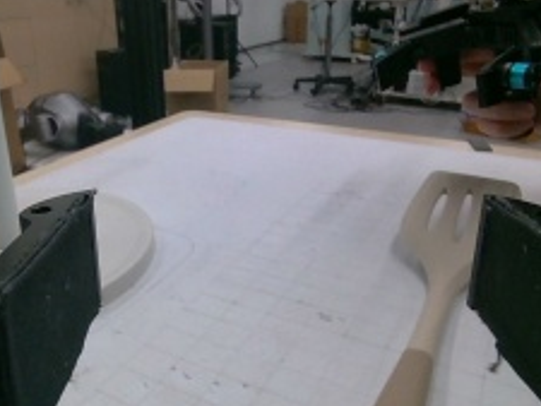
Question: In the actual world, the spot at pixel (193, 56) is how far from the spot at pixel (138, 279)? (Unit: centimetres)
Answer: 369

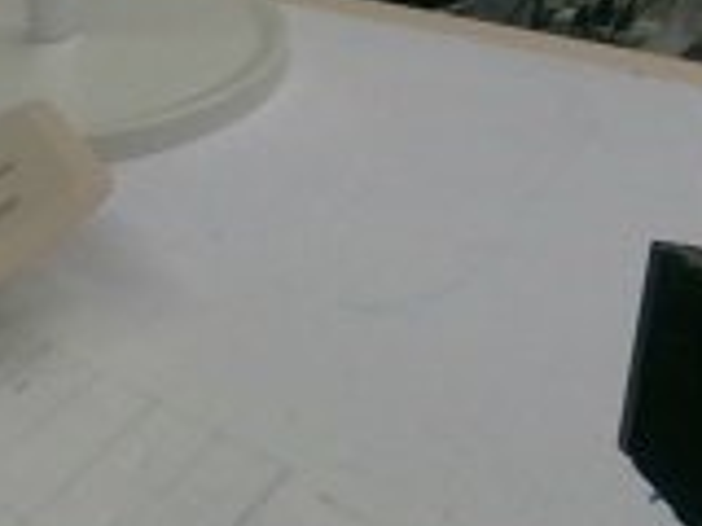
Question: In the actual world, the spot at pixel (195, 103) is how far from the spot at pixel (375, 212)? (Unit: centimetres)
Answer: 9

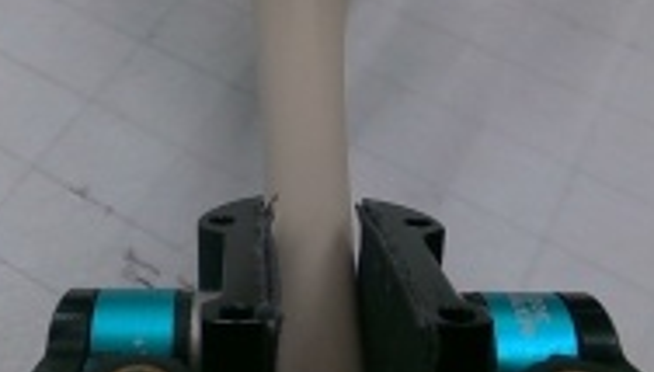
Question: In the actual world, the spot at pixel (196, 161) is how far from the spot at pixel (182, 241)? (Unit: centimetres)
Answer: 2

